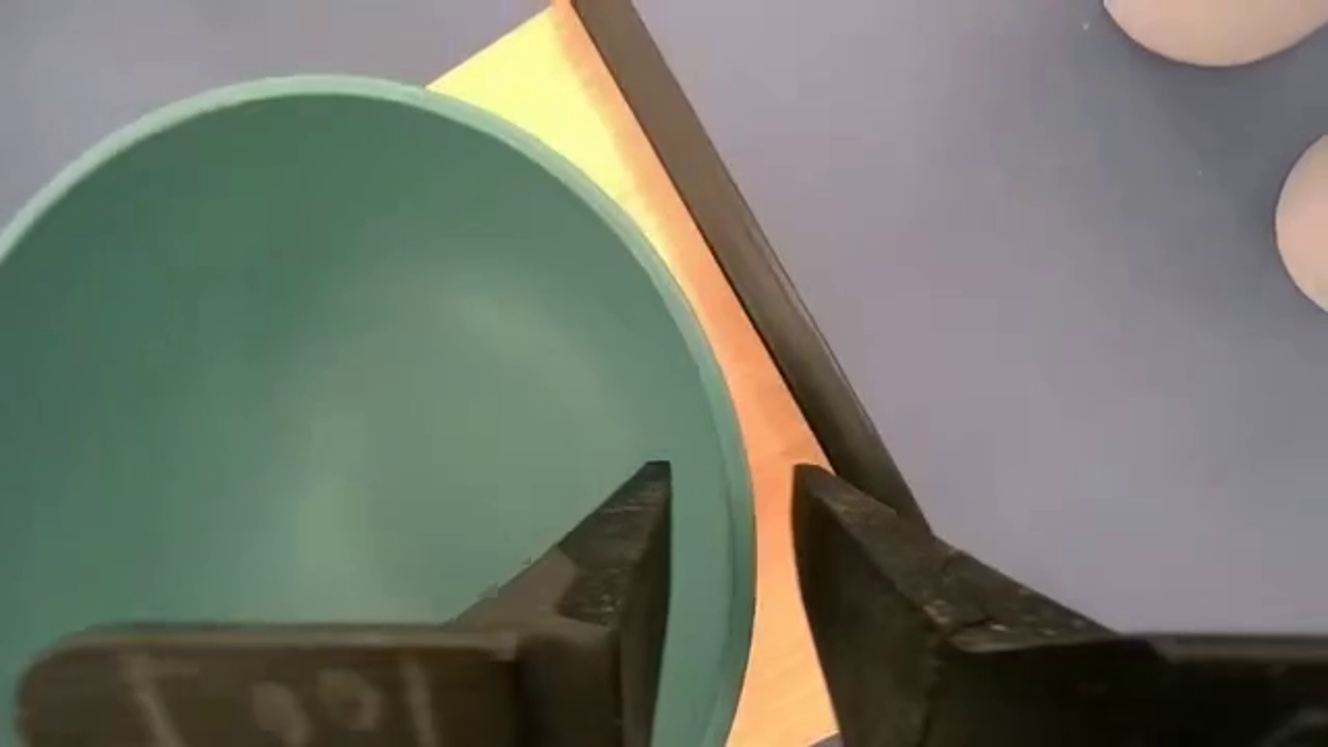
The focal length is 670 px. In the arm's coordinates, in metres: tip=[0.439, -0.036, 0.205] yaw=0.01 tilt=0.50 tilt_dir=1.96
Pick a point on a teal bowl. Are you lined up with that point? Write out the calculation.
Teal bowl: pixel (357, 353)
Going straight down, the gripper lands at: (730, 490)
Error right in the image ~ -0.086 m
Error up in the image ~ 0.027 m
Image right, in the arm's axes = (cos(yaw), sin(yaw)) = (cos(0.01), sin(0.01)) = (1.000, 0.010)
Image up, in the arm's axes = (-sin(yaw), cos(yaw)) = (-0.010, 1.000)
Move = error right * image right + error up * image up = -0.086 * (1.000, 0.010) + 0.027 * (-0.010, 1.000) = (-0.086, 0.026) m
Target = tip + move = (0.439, -0.036) + (-0.086, 0.026) = (0.353, -0.010) m
Length of the move = sqrt((-0.086)**2 + 0.026**2) = 0.090 m
Lined up (within 0.02 m)? 0.090 >= 0.02, so no
